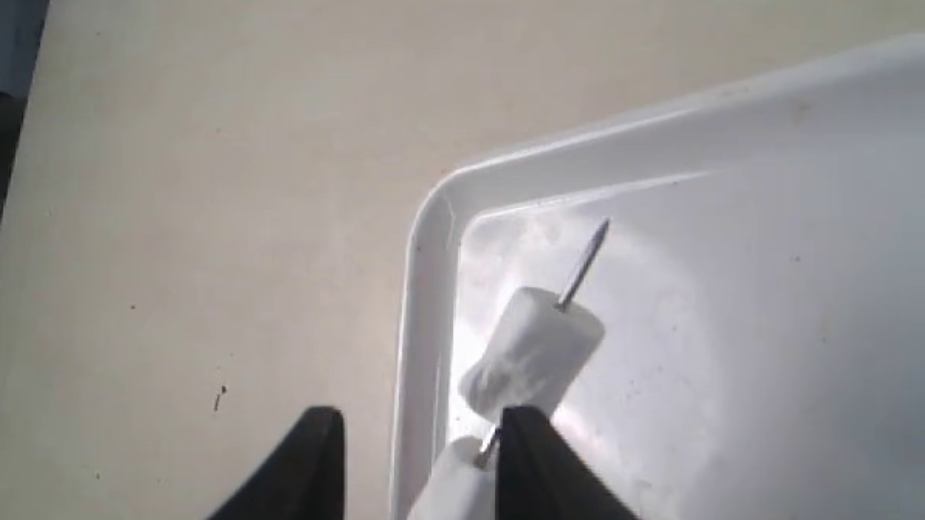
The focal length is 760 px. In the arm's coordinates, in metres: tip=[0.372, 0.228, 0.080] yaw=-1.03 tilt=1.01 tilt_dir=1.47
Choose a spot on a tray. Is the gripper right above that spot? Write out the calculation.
Tray: at (747, 399)
Going straight down, the gripper lands at: (733, 445)
Gap right in the picture ≈ 0.004 m
Gap up in the picture ≈ 0.010 m
Picture right, in the arm's axes = (cos(yaw), sin(yaw)) = (cos(-1.03), sin(-1.03)) = (0.515, -0.857)
Picture up, in the arm's axes = (-sin(yaw), cos(yaw)) = (0.857, 0.515)
Move = gap right × picture right + gap up × picture up = 0.004 × (0.515, -0.857) + 0.010 × (0.857, 0.515) = (0.011, 0.002) m
Target = tip + move = (0.372, 0.228) + (0.011, 0.002) = (0.383, 0.230) m
Length of the move = √(0.011² + 0.002²) = 0.011 m
Lined up (within 0.02 m)? 0.011 < 0.02, so yes
